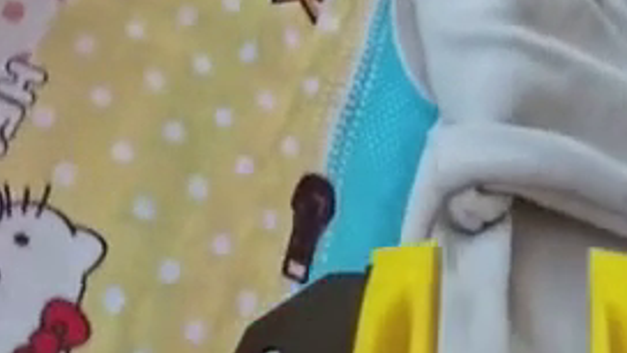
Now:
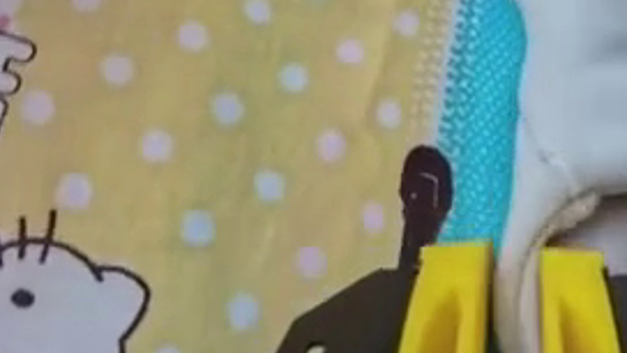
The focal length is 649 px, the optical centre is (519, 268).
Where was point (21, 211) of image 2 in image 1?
[27, 182]
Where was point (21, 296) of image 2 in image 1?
[20, 237]
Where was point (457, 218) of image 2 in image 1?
[337, 228]
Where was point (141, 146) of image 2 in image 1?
[112, 150]
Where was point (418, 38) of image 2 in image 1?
[318, 95]
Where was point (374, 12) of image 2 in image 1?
[287, 74]
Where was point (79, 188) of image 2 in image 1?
[67, 172]
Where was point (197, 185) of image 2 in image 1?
[148, 181]
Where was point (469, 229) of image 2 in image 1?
[346, 234]
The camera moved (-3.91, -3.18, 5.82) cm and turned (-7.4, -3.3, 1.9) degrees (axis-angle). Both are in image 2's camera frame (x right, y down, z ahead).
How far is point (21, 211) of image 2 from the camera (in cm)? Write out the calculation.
Same point in image 1: (27, 182)
Lens distortion: too large to triangulate
Depth ≈ 11.6 cm
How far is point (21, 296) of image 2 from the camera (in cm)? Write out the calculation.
Same point in image 1: (20, 237)
Lens distortion: too large to triangulate
Depth ≈ 11.3 cm
